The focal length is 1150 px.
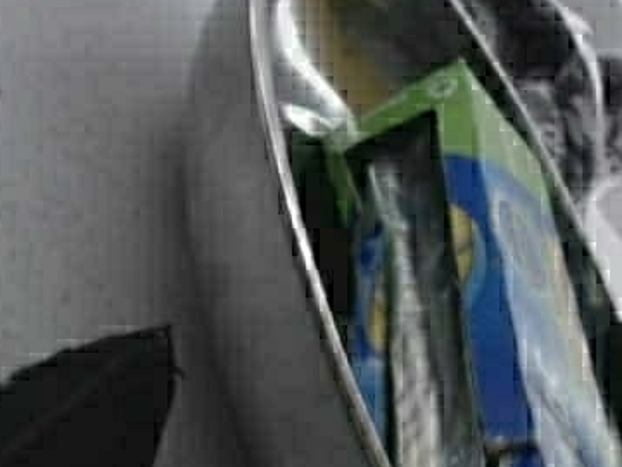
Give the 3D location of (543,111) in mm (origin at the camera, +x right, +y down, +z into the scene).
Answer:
(121, -64, 594)

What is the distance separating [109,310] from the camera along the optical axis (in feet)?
0.791

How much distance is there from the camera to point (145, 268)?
0.850ft

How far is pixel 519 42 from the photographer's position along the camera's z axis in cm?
62.9

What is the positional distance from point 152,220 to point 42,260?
0.044 m

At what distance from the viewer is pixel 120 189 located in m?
0.265

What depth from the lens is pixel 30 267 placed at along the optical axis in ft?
0.741

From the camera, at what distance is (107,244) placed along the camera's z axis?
0.825 ft

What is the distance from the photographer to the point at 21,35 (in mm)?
260

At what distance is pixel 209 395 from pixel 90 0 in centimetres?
10.5

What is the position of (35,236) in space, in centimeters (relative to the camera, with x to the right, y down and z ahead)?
(-5.4, 0.1, 23.2)

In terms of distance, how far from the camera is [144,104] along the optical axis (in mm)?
292

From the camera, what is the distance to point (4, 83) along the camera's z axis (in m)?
0.246

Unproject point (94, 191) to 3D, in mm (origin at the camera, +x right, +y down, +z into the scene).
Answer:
(-47, -9, 256)
